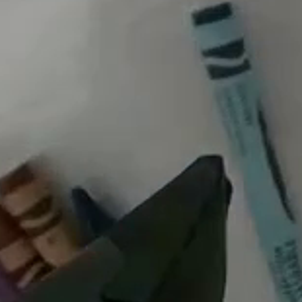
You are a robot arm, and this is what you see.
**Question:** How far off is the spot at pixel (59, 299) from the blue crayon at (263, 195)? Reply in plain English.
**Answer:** Going straight from the blue crayon at (263, 195) to the spot at pixel (59, 299) covers 8 cm.

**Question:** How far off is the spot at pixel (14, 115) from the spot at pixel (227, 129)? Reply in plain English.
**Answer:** Going straight from the spot at pixel (227, 129) to the spot at pixel (14, 115) covers 5 cm.

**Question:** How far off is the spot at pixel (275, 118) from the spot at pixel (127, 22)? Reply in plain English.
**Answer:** Going straight from the spot at pixel (127, 22) to the spot at pixel (275, 118) covers 4 cm.

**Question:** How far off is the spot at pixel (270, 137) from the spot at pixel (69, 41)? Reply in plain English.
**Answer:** Going straight from the spot at pixel (69, 41) to the spot at pixel (270, 137) covers 5 cm.

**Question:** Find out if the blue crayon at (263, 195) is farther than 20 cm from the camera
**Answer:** no

